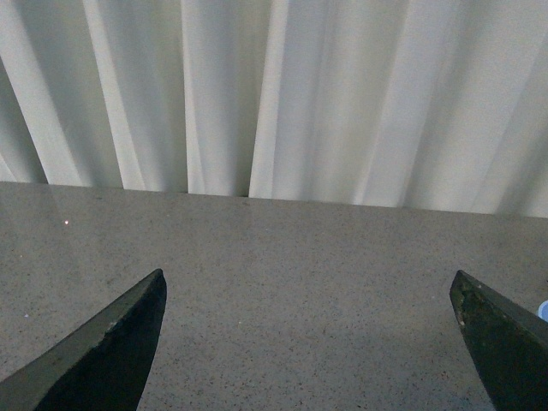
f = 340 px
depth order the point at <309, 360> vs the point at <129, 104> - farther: the point at <129, 104>
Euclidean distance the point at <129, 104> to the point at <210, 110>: 133 mm
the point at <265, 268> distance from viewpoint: 497 mm
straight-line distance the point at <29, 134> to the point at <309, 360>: 662 mm
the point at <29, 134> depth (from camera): 655 mm
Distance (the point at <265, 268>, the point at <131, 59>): 384 mm
